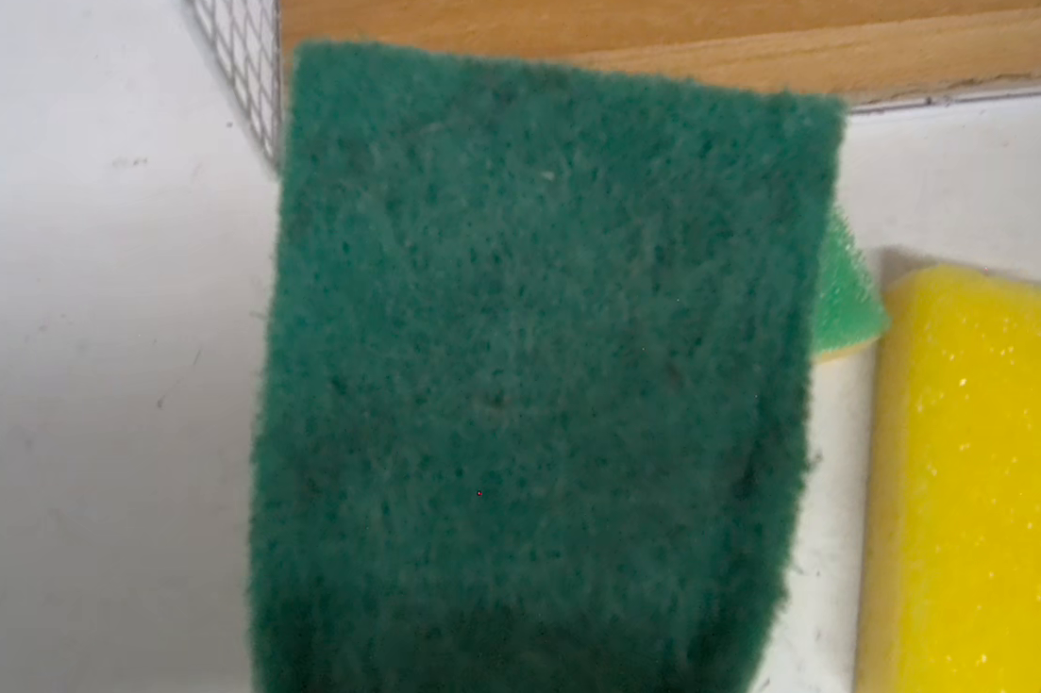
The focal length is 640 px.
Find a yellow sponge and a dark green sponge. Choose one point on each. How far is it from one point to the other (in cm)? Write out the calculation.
Yellow sponge: at (1021, 650), depth: about 15.7 cm
Dark green sponge: at (536, 378), depth: about 7.7 cm
Difference in the image plane: about 14.3 cm
Depth difference = 15.7 - 7.7 = 8.0 cm
Straight-line distance = sqrt(difference in the image plane^2 + depth difference^2) = sqrt(14.3^2 + 8.0^2) = 16.4 cm
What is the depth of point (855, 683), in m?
0.171
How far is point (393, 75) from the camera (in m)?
0.077
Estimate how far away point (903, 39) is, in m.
0.205
